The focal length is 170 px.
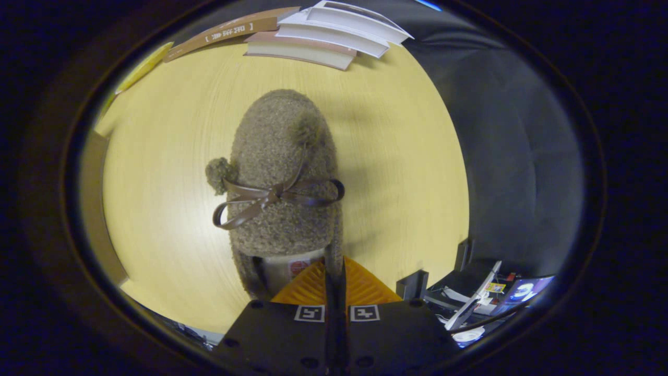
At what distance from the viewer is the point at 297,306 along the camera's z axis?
67 millimetres

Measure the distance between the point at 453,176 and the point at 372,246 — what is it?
0.767 ft

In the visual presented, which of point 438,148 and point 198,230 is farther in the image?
point 438,148

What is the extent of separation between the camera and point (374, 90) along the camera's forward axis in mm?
221

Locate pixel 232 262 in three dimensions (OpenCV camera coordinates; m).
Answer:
(-0.103, 0.076, 0.132)

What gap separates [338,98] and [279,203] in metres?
0.19

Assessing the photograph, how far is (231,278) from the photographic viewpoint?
0.13m

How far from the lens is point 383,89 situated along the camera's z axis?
22.9 cm

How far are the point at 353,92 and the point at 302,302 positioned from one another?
27.3 centimetres

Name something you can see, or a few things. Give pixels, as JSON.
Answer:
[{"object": "fuzzy brown shoe", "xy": [284, 198]}, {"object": "table", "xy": [156, 172]}]

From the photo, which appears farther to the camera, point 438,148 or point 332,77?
point 438,148

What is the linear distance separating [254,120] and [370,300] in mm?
150

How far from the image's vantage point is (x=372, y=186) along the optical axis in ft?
0.65

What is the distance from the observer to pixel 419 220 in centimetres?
22.5

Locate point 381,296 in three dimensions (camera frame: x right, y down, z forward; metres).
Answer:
(0.025, 0.068, 0.081)

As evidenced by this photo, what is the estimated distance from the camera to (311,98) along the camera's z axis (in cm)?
17.8

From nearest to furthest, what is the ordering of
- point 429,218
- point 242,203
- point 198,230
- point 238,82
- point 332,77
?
point 242,203
point 198,230
point 238,82
point 332,77
point 429,218

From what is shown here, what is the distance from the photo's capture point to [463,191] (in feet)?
0.96
